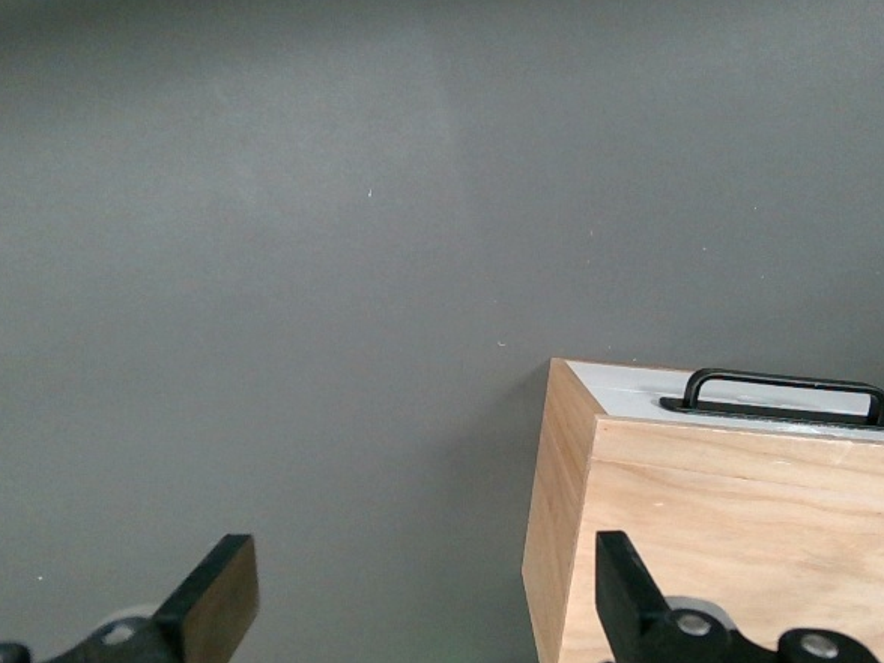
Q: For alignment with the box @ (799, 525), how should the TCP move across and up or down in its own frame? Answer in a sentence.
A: Shift 0.262 m to the right and 0.093 m down.
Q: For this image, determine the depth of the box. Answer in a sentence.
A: Its depth is about 0.435 m.
